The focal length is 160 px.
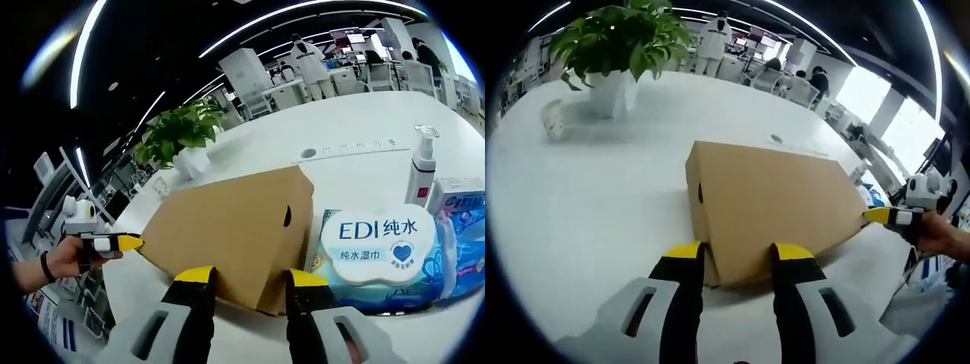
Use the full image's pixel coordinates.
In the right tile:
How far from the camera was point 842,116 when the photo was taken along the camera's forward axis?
3.823 meters

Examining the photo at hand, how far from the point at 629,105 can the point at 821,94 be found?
3.293 metres

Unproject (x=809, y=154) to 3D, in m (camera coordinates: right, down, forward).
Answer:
(0.245, -0.071, 0.485)

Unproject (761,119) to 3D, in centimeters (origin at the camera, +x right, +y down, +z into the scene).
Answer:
(9.7, -20.6, 54.8)

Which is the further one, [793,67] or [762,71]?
[793,67]

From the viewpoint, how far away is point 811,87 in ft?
7.730

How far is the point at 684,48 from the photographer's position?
0.313 metres

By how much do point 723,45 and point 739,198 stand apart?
2.745 metres

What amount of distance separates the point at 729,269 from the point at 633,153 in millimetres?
262

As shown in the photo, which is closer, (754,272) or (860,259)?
(754,272)

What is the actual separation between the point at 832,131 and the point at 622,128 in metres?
1.118

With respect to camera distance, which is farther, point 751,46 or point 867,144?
point 867,144

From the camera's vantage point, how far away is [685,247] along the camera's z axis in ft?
0.331

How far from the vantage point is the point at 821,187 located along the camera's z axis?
0.635 ft

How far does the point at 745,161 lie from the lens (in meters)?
0.169

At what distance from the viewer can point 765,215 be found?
0.136m

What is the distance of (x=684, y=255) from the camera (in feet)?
0.296

